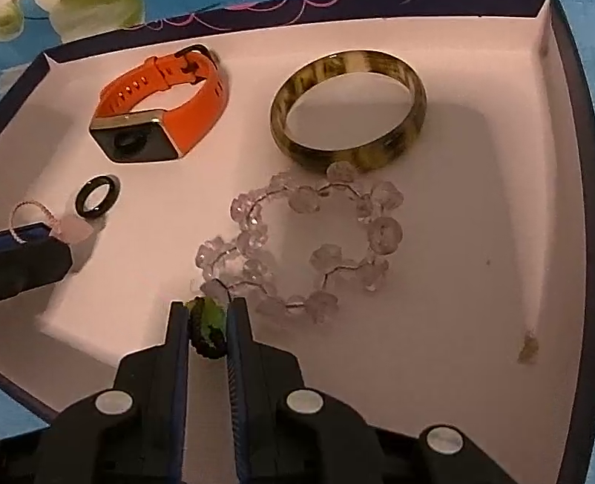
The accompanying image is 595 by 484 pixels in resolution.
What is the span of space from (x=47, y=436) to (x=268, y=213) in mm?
111

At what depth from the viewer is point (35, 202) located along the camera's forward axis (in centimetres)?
20.5

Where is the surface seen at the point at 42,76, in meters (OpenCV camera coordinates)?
(-0.167, -0.110, 0.254)

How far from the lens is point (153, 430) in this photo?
0.072 metres

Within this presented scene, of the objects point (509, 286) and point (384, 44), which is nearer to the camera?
point (509, 286)

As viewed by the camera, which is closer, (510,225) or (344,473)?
(344,473)

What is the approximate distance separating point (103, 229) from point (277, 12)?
0.410 feet

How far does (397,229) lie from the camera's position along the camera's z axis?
0.464 ft

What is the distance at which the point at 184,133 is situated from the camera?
0.182 meters

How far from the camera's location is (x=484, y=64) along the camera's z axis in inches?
6.50

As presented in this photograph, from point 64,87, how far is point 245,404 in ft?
0.835

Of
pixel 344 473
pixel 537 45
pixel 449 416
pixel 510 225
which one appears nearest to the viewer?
pixel 344 473

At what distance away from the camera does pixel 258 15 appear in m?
0.193

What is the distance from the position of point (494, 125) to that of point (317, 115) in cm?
7.0

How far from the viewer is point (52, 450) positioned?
5.9cm

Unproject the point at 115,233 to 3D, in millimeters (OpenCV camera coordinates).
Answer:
(-75, -3, 177)

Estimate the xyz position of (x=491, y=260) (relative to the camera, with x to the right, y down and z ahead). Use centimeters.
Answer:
(5.8, 0.6, 12.8)

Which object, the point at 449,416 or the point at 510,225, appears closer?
the point at 449,416

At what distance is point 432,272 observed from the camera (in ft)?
0.431

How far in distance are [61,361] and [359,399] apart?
4.29 inches

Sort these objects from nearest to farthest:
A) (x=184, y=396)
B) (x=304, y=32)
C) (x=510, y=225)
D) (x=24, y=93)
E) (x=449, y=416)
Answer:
(x=184, y=396) → (x=449, y=416) → (x=510, y=225) → (x=304, y=32) → (x=24, y=93)

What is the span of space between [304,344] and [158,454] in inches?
2.70

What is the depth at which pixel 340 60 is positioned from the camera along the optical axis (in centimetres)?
18.2
